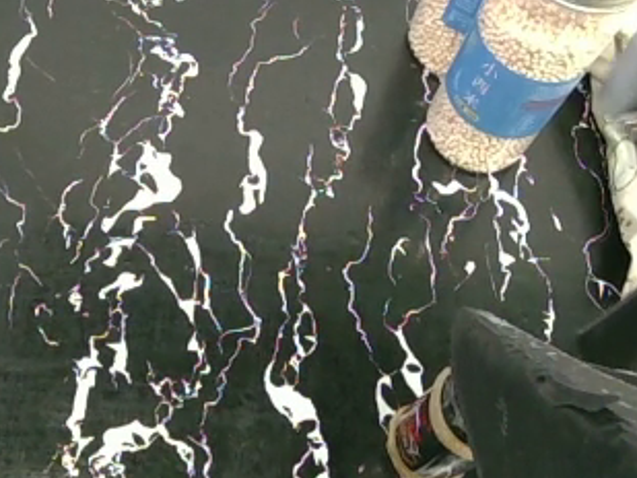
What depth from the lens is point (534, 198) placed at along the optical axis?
1.513 ft

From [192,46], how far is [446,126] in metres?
0.154

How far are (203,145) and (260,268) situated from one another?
0.261 feet

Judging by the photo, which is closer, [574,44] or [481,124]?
[574,44]

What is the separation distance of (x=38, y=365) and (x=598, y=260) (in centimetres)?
29.8

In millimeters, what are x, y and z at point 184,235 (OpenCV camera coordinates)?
(-71, -2, 417)

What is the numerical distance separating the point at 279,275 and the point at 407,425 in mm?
104

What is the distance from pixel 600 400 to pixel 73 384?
0.314m

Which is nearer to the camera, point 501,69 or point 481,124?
point 501,69

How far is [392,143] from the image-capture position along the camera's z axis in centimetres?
46.2

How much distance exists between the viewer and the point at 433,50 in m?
0.472

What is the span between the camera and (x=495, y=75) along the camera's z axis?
390 mm

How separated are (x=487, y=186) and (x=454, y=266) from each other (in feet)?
0.181

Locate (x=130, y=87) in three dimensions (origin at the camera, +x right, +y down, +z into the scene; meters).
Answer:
(-0.107, -0.087, 0.450)

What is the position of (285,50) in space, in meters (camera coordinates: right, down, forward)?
(-0.020, -0.112, 0.478)

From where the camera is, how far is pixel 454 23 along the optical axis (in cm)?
44.6

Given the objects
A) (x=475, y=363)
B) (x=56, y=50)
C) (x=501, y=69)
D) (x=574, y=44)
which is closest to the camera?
(x=475, y=363)

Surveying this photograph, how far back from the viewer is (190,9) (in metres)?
0.480

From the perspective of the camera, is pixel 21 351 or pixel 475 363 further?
pixel 21 351

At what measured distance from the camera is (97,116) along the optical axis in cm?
43.9

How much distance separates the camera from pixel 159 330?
1.292ft

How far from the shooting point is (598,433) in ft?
0.327

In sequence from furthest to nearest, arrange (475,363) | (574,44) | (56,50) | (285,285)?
(56,50) > (285,285) > (574,44) > (475,363)
